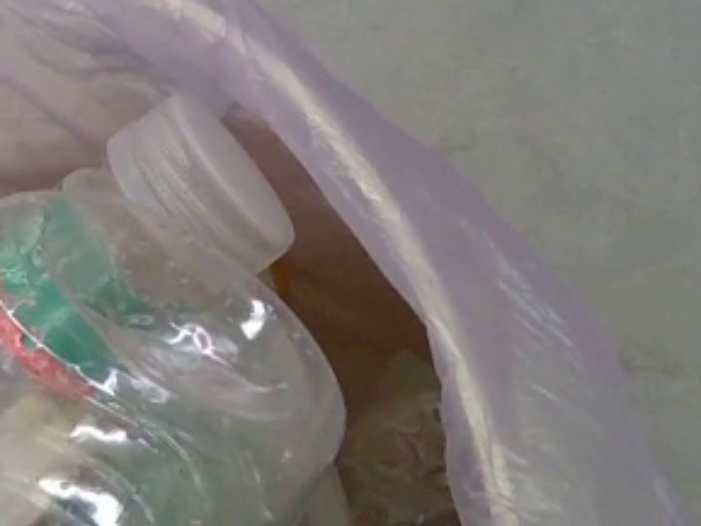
the spot at (561, 30) z-depth	46.2 cm
true distance the spot at (561, 30) to the spot at (420, 170)	34.6 cm
viewer distance to the spot at (670, 413)	39.6 cm
